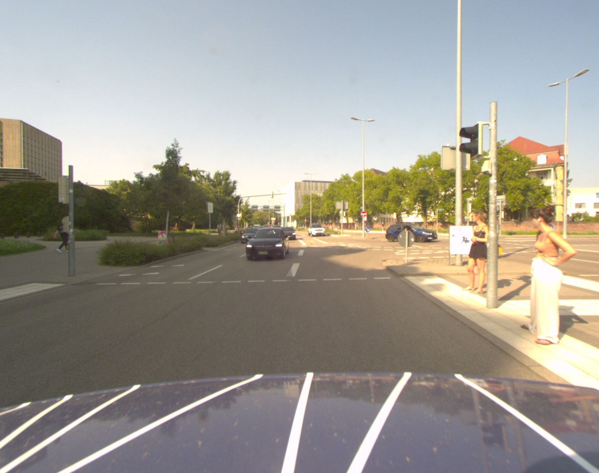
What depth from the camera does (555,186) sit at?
62248 mm

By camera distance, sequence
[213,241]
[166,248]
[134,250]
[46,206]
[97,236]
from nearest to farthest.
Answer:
1. [134,250]
2. [166,248]
3. [213,241]
4. [97,236]
5. [46,206]

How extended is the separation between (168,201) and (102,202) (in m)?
29.2

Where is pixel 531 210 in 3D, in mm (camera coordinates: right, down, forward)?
(54548, -6048, 65252)

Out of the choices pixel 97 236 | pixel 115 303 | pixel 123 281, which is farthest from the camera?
pixel 97 236

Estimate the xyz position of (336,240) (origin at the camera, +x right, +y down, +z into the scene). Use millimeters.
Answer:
(3720, 385, 27980)

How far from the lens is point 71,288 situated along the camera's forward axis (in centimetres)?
844

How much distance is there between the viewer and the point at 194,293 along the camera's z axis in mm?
7496

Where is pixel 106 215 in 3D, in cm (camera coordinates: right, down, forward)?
(-2406, -266, 3700)

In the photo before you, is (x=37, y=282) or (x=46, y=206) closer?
(x=37, y=282)

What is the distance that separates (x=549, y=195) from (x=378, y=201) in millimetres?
35430

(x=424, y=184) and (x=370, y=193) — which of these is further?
(x=370, y=193)

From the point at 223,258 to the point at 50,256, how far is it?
8.23 metres

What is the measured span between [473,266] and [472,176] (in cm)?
6332

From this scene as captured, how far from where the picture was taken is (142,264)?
1239 cm

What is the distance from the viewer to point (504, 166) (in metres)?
54.6

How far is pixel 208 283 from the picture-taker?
340 inches

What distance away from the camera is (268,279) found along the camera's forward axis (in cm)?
897

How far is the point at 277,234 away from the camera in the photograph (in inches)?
576

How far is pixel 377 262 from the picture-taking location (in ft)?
38.5

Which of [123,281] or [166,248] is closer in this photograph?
[123,281]

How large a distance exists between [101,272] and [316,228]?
29.5m

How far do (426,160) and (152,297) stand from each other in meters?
69.7
